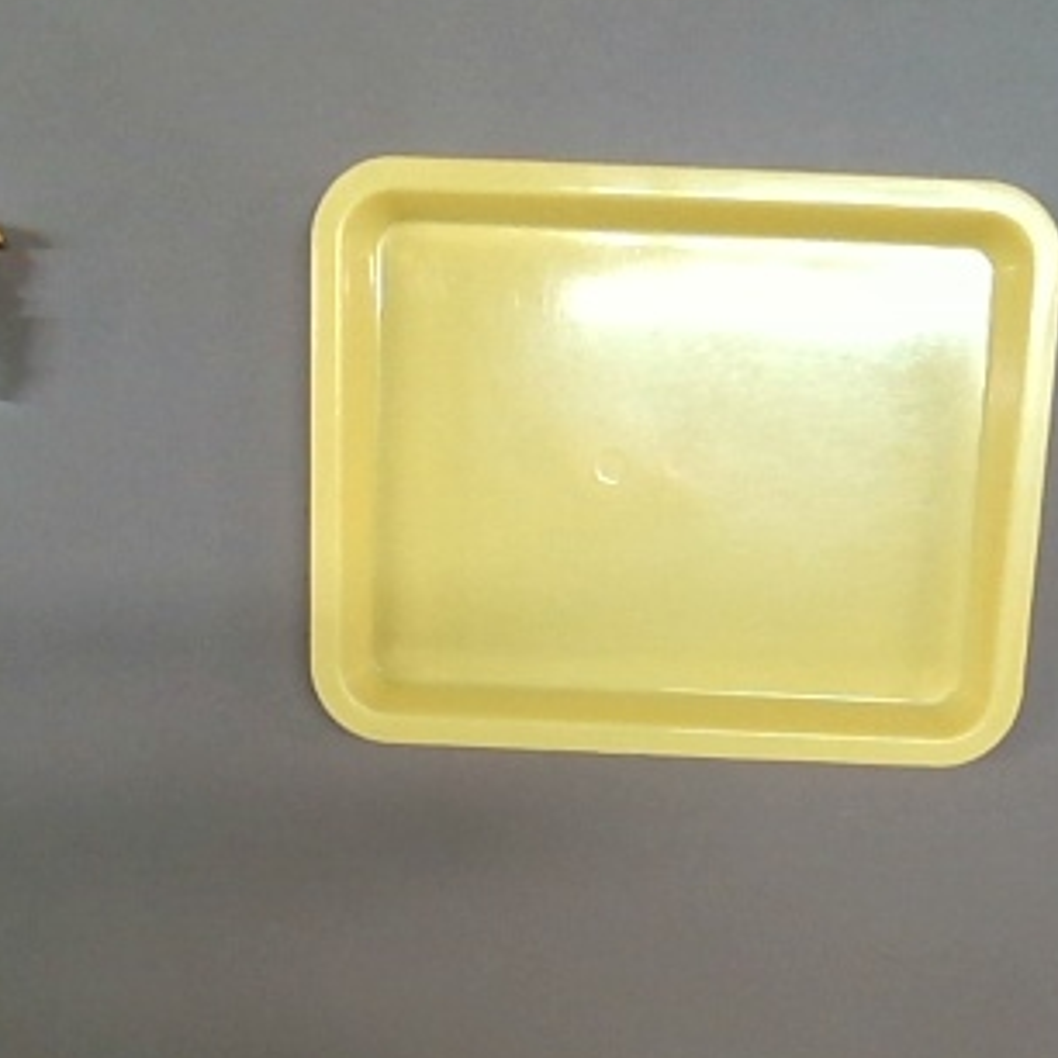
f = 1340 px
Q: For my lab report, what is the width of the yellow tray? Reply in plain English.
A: The yellow tray: about 33.4 centimeters.
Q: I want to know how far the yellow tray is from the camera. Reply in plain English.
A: Depth: 63.3 centimeters.
